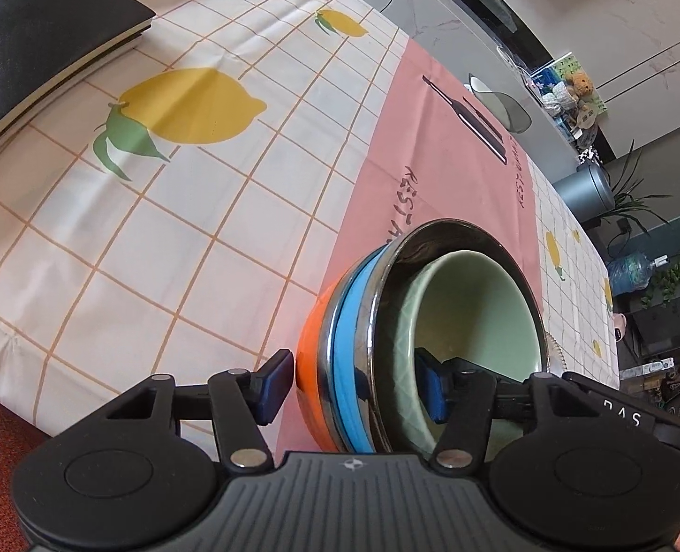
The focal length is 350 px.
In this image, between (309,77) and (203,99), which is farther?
(309,77)

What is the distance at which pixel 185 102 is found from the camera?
19.7 centimetres

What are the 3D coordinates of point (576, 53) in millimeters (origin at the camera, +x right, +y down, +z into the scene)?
(1140, -1089, 1152)

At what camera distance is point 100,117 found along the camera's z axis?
161mm

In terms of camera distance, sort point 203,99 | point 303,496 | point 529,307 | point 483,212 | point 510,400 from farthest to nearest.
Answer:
1. point 483,212
2. point 203,99
3. point 529,307
4. point 510,400
5. point 303,496

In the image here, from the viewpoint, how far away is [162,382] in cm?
8.9

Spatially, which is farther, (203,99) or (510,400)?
(203,99)

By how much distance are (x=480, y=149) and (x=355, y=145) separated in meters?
0.233

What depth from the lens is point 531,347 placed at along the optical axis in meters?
0.160

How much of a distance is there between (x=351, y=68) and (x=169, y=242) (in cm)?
26.1

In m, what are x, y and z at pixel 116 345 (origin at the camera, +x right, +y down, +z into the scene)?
(-0.107, 0.033, 0.140)

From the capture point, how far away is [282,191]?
222 millimetres

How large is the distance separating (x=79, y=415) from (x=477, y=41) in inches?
63.11

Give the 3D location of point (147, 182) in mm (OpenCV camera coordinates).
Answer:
(-109, -52, 171)

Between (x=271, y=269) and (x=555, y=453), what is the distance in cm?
17.4

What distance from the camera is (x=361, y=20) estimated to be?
367 millimetres

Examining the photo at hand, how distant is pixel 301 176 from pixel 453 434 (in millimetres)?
203

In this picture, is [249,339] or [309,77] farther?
[309,77]

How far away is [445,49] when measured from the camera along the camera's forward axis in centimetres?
120.9

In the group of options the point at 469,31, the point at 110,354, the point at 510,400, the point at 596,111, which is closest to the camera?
the point at 510,400

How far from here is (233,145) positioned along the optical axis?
21.0cm

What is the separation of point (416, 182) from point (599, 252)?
2561 mm

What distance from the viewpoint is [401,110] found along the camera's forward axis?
1.100ft
